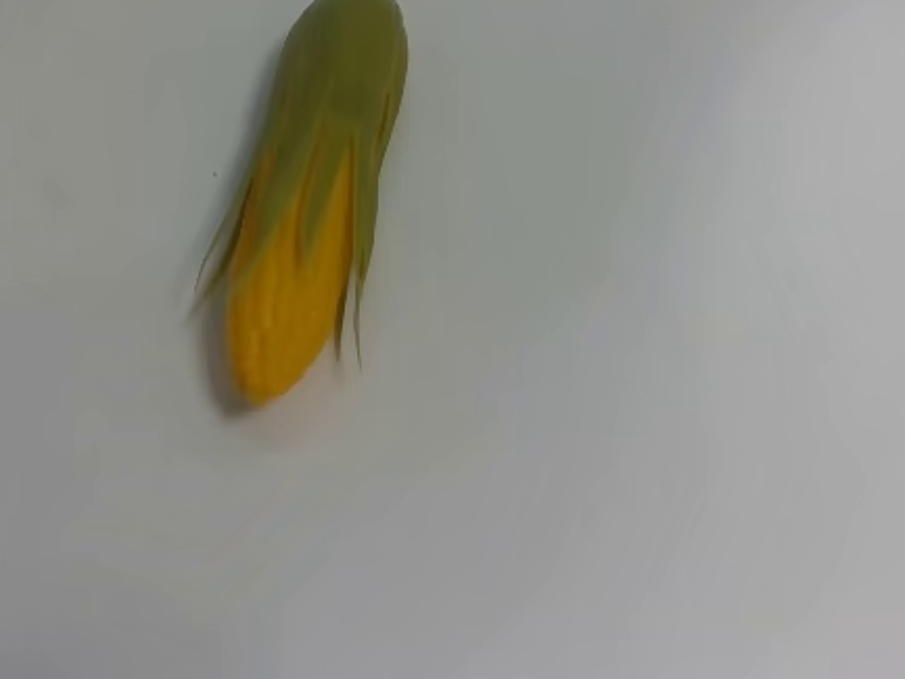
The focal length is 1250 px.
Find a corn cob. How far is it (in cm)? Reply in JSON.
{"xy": [314, 182], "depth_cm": 42.0}
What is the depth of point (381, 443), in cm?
41.1
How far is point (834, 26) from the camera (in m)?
0.56
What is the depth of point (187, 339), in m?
0.43
